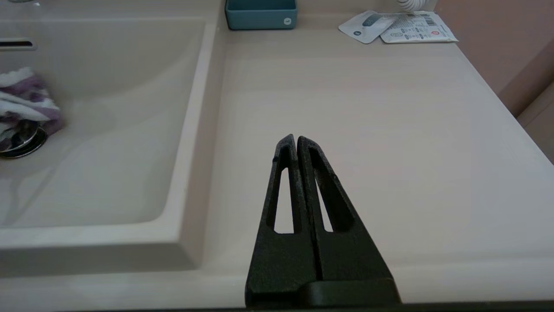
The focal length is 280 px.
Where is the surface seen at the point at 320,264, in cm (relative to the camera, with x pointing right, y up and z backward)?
(1.1, -2.7, -7.0)

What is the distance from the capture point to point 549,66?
649 mm

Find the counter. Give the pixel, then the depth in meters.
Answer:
(346, 108), 0.361 meters

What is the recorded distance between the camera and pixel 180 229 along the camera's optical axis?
20.8 centimetres

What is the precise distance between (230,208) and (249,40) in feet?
0.998

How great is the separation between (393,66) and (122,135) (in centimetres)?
41.2

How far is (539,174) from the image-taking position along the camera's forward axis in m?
0.297

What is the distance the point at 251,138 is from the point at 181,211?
13.9cm

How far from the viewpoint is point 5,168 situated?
370 mm

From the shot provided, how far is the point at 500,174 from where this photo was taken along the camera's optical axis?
0.980ft

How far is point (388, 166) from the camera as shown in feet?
1.005

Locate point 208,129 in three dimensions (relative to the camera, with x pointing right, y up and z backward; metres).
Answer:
(-0.077, 0.031, -0.307)

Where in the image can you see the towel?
(26, 95)

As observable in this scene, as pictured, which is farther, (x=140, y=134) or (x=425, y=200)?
(x=140, y=134)

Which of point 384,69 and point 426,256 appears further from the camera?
point 384,69

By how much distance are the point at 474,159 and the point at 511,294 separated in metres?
0.142

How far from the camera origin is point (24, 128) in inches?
15.66

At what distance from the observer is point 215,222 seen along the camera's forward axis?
0.881 ft

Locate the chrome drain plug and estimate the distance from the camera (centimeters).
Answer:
(22, 145), 38.6 centimeters

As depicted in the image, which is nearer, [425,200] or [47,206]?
[425,200]
